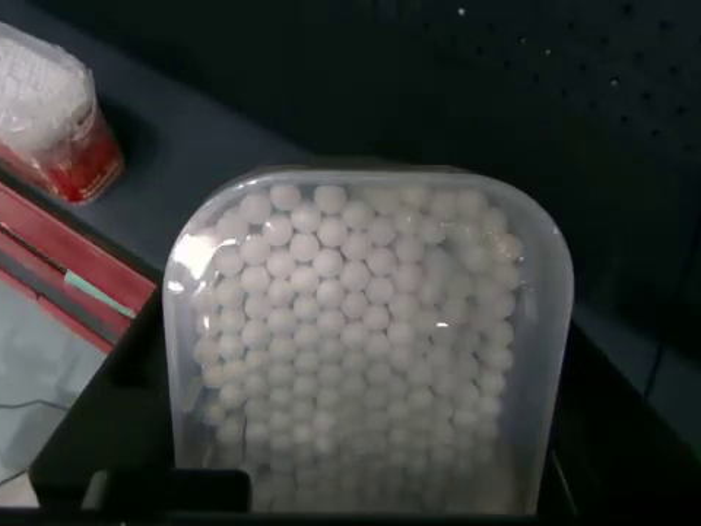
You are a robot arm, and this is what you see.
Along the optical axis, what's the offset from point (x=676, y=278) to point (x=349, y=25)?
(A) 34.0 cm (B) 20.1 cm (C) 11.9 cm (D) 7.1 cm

D

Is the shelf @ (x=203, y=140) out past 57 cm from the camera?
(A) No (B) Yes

A

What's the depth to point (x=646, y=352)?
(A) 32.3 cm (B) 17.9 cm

A

